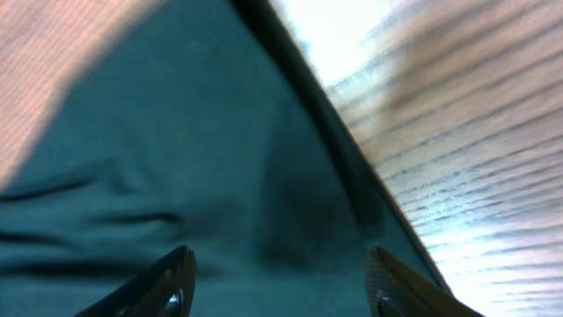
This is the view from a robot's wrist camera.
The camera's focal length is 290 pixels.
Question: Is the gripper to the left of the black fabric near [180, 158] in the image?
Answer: No

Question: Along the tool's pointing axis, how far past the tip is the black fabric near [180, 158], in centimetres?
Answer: 8

